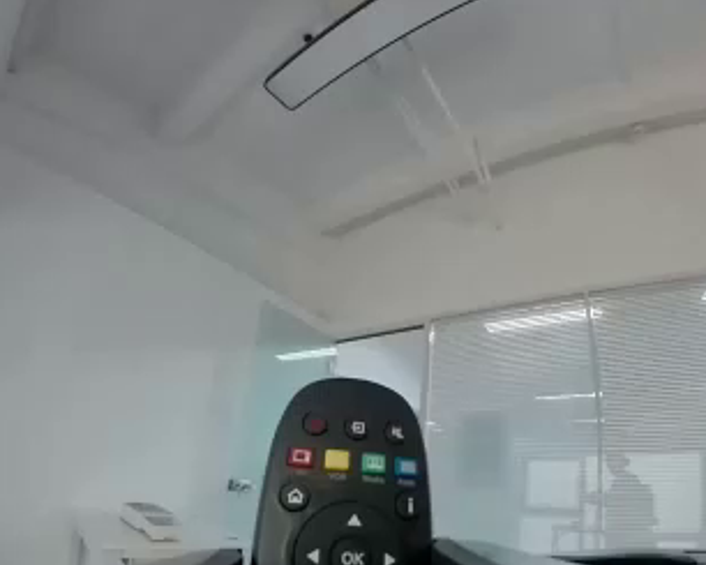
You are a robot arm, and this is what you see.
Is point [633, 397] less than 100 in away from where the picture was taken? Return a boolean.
true
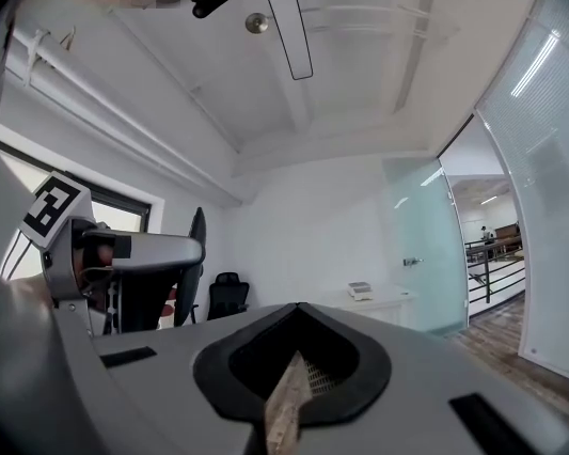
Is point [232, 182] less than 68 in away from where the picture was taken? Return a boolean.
false
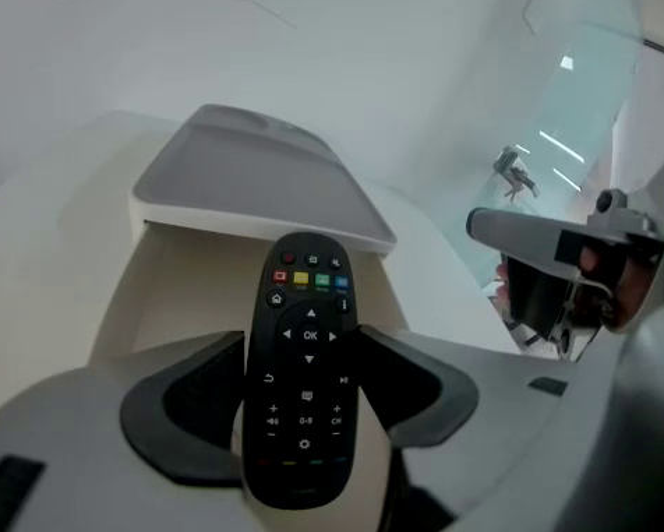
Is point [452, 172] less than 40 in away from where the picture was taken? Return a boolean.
true
